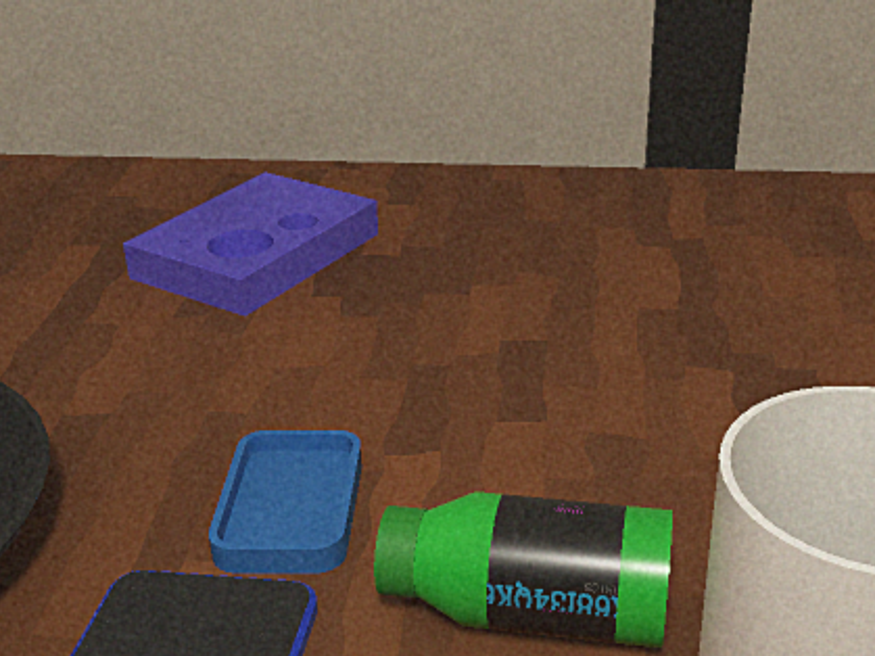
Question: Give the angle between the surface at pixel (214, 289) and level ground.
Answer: 90 deg

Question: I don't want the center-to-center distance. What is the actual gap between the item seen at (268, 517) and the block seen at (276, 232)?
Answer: 0.120 m

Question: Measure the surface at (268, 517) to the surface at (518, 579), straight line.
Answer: 0.120 m

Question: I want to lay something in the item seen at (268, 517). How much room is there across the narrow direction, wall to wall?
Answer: 0.043 m

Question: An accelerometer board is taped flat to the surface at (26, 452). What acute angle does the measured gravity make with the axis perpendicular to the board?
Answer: 54 deg

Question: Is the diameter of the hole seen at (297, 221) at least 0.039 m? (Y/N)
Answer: N

